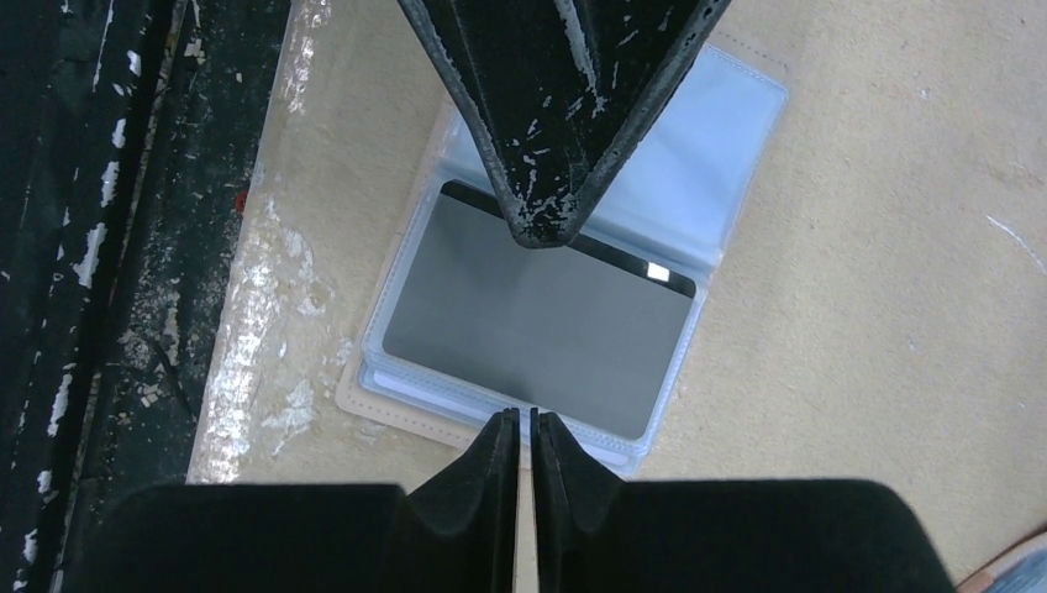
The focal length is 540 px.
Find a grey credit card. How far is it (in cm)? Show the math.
Pixel: (551, 324)
Endpoints: (411, 263), (670, 361)
Apparent size = sqrt((670 - 411)^2 + (361 - 263)^2) = 277 px
Actual size: about 8.8 cm
Distance from the camera = focal length * actual size / apparent size = 540 * 8.8 / 277 = 17.2 cm
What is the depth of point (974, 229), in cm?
20.1
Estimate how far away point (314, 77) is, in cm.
16.2
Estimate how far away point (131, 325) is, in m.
0.164
